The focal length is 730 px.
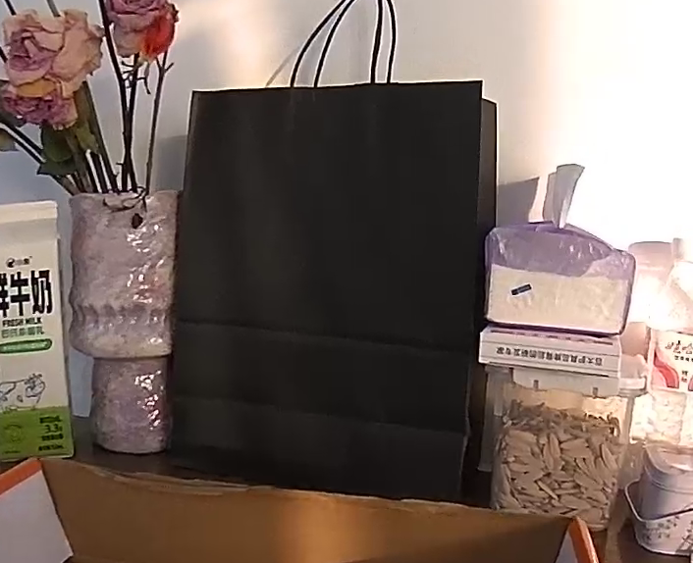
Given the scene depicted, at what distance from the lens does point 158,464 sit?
62.5cm

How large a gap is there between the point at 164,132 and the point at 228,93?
5.61 inches

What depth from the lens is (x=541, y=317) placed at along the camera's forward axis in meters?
0.50

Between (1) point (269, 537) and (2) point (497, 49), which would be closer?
(1) point (269, 537)

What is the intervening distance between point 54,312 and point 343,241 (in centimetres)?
26.3

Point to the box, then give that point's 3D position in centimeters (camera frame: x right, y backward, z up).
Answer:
(303, 534), at (-2.4, -39.3, -14.1)

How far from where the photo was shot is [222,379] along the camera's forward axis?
61.0 centimetres

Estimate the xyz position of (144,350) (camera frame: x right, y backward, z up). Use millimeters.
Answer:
(-178, -629, -58)

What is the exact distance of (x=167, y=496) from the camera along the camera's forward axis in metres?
0.41

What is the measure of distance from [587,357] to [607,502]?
11.7 cm

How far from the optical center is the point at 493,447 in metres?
0.56

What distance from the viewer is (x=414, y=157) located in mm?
543

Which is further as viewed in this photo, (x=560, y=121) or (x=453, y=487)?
(x=560, y=121)

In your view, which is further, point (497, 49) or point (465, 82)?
point (497, 49)

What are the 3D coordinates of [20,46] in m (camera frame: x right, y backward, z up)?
(-0.250, -0.519, 0.198)

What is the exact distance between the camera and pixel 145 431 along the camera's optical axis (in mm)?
648

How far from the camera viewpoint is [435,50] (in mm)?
639

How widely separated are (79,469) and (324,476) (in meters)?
0.23
